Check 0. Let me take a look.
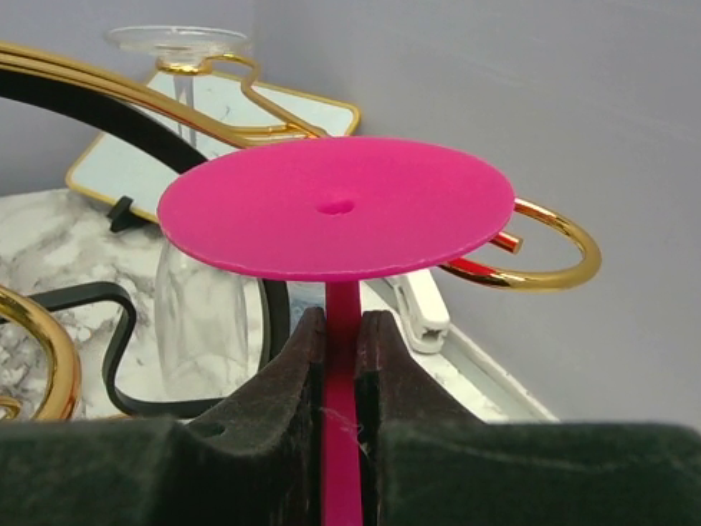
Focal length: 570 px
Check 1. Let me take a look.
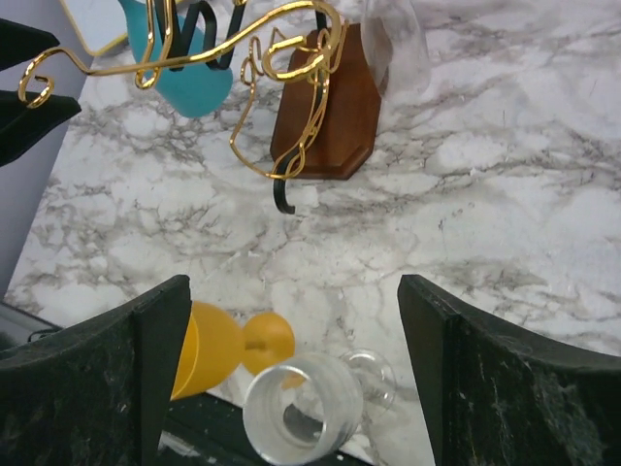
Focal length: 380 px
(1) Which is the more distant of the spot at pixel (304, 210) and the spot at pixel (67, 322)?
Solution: spot at pixel (67, 322)
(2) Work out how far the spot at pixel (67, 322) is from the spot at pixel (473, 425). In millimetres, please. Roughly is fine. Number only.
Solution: 667
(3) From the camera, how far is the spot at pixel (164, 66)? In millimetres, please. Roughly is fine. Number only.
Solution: 221
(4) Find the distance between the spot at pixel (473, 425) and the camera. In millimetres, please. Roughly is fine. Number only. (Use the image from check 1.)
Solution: 85
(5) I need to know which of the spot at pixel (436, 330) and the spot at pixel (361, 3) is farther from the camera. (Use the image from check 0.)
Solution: spot at pixel (361, 3)
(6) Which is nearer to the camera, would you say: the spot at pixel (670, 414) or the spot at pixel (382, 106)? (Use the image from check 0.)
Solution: spot at pixel (670, 414)
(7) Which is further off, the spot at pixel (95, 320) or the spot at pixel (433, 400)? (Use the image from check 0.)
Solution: spot at pixel (95, 320)
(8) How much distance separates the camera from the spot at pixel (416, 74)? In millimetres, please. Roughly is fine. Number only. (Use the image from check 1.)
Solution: 443
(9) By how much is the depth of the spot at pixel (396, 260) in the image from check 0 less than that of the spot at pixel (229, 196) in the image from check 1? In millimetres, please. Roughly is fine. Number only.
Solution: 423
